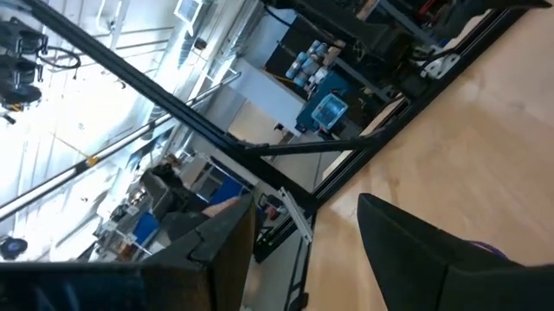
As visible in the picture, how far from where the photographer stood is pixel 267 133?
4366 millimetres

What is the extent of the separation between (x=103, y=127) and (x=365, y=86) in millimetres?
2806

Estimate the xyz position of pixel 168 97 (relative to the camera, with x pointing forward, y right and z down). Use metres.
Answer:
(0.607, -0.237, -0.132)

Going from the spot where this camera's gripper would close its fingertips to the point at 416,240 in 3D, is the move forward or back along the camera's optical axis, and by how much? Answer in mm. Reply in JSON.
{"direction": "back", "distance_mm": 41}

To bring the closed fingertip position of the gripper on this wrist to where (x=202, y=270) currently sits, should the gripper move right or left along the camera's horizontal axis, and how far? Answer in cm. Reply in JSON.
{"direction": "left", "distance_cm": 2.5}

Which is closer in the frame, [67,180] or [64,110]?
[64,110]

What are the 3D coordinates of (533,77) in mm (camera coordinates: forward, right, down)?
(338, 310, -98)

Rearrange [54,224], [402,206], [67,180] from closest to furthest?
1. [402,206]
2. [67,180]
3. [54,224]

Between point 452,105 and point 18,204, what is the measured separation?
3488 millimetres

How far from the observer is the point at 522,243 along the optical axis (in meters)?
0.228

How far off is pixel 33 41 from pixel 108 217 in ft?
8.812

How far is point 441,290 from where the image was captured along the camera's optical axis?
6.0 cm

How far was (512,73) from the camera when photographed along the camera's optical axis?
0.378 metres

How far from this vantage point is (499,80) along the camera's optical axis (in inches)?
15.39

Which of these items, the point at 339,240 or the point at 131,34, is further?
the point at 131,34

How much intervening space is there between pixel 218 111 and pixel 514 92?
4203 mm

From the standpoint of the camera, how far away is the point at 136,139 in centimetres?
333.7

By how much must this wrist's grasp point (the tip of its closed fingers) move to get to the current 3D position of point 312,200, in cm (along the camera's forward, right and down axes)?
(57.3, 7.5, 8.6)

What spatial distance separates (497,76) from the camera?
0.403 metres

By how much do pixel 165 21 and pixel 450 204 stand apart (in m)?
3.840

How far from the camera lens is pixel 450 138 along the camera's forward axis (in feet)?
1.336

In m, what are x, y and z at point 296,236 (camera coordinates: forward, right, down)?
(0.707, 0.047, 0.197)

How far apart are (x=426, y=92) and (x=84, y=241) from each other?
419.4 cm

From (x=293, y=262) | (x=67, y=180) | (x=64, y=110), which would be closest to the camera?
(x=293, y=262)

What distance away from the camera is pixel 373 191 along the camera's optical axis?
1.673ft

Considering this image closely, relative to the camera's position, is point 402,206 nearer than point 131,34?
Yes

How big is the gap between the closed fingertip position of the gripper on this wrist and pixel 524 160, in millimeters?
289
